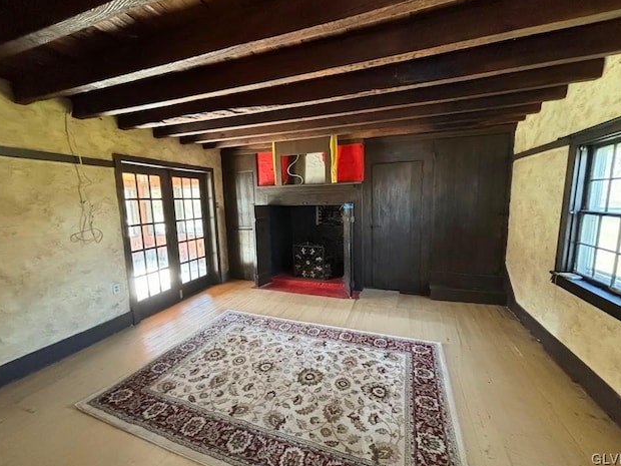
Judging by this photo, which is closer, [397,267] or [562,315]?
[562,315]

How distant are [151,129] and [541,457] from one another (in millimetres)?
4908

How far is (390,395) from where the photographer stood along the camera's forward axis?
81.7 inches

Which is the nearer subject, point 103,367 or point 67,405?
point 67,405

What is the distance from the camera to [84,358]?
2691 millimetres

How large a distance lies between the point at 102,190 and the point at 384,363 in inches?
140

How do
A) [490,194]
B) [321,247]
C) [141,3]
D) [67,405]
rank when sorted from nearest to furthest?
[141,3], [67,405], [490,194], [321,247]

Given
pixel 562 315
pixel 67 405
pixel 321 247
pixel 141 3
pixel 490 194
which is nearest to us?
pixel 141 3

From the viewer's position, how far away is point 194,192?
4570 mm

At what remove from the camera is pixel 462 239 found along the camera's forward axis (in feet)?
12.7

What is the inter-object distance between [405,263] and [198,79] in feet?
11.8

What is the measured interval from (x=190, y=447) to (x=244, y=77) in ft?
8.40

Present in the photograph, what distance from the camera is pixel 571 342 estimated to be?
2.28 m

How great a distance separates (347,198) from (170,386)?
326 cm

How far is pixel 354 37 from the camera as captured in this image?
5.64 feet

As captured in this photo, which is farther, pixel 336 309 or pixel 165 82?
pixel 336 309

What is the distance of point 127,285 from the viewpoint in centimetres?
335

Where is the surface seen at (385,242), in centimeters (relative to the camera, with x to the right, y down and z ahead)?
(120, 14, 426)

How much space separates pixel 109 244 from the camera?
314 cm

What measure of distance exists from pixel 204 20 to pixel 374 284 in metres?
3.92

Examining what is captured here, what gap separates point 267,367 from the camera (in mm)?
2450

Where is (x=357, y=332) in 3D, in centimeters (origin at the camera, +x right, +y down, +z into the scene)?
(53, 113, 303)

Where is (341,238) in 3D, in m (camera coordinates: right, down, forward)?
(0.59, 0.09, 5.10)
